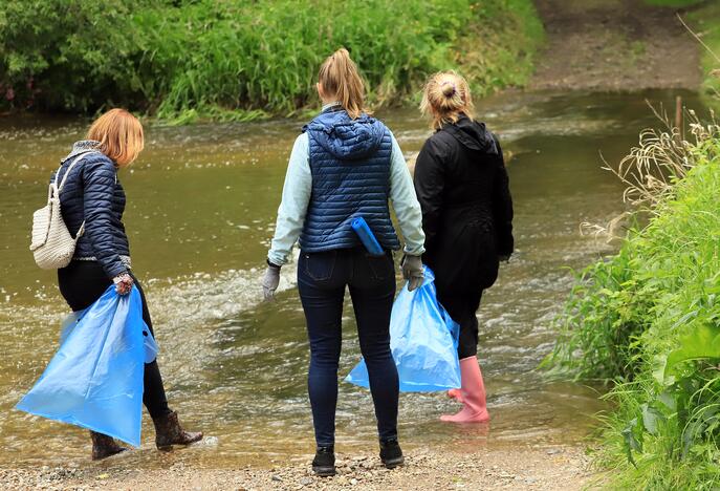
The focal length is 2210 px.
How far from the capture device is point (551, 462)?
9.98 metres

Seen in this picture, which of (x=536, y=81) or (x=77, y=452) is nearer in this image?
(x=77, y=452)

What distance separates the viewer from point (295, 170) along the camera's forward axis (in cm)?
932

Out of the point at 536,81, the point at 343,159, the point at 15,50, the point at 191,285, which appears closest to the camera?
the point at 343,159

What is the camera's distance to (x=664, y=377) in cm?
812

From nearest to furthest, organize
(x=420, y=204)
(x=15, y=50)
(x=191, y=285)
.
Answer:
(x=420, y=204) < (x=191, y=285) < (x=15, y=50)

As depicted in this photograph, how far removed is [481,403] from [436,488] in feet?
8.24

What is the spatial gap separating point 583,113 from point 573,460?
25.5 meters

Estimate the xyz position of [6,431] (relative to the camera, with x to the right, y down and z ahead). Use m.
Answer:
(-1.93, 1.02, 12.12)

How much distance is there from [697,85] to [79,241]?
29.6 m

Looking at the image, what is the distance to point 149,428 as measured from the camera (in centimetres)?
1213

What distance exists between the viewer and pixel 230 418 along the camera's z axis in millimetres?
12344

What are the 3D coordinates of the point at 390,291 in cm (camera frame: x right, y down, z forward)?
(13, 20, 973)

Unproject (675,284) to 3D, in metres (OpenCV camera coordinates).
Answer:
(1.47, 0.18, 10.34)

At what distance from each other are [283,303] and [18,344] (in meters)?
2.47

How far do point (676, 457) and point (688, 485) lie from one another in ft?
1.02

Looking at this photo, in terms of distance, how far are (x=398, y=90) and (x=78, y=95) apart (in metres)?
5.55

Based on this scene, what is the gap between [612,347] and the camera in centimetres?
1228

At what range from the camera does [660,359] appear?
8.56 meters

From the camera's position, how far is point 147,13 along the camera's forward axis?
39.2 metres

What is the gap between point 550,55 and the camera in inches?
1778

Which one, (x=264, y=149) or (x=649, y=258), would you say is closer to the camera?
(x=649, y=258)
